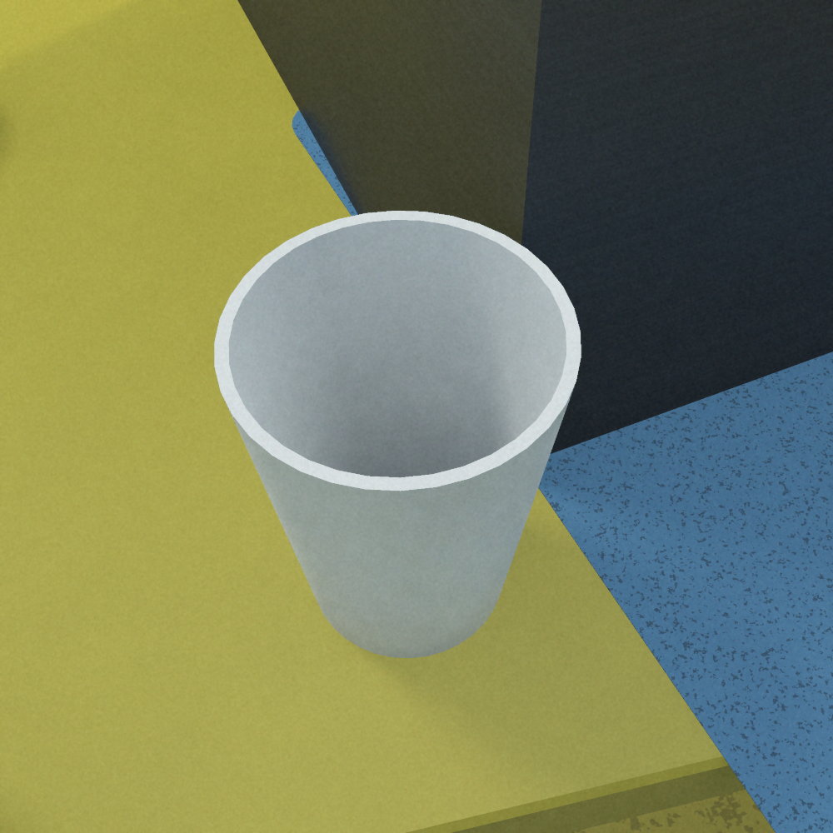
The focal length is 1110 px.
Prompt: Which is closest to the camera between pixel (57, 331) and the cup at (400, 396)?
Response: the cup at (400, 396)

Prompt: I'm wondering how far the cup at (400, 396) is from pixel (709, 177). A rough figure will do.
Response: roughly 0.10 metres

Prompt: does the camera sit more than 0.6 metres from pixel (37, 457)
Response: nope

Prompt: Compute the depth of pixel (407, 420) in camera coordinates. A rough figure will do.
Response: roughly 0.30 metres

